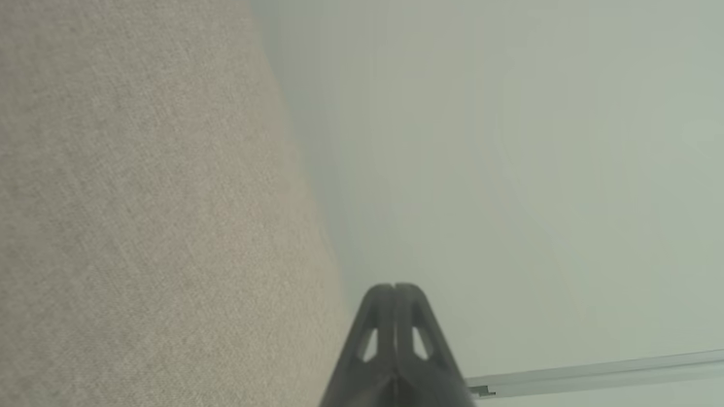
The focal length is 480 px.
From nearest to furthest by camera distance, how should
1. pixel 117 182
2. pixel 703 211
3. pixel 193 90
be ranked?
pixel 117 182, pixel 193 90, pixel 703 211

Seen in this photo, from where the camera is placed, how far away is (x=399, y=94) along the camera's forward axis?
0.669 m

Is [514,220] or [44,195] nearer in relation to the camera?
[44,195]

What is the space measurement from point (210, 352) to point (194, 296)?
28 mm

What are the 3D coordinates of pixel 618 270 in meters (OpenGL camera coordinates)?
(0.381, -0.100, -0.678)

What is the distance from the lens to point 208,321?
23.2 centimetres

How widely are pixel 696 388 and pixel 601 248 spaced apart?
31.2 cm

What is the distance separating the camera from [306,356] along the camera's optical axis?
329 millimetres

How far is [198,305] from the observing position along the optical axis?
22.7 centimetres

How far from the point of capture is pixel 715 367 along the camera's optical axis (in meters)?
0.693

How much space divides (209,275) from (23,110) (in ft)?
0.354

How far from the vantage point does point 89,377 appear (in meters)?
0.165

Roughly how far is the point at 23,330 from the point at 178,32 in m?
0.163

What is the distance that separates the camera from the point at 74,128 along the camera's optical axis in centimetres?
17.6

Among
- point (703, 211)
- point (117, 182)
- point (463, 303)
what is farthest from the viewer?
point (463, 303)

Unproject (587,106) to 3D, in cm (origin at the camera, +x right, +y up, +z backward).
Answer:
(28.9, 12.5, -60.0)

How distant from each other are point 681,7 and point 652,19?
3.2 centimetres

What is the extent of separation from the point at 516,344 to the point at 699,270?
0.995ft

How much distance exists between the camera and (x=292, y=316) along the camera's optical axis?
0.319 m

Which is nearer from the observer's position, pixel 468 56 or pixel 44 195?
pixel 44 195

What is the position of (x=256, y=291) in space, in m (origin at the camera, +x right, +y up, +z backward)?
(-0.061, -0.051, -0.278)

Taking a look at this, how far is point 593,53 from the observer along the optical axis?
57.5 cm

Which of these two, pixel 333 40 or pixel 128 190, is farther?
pixel 333 40
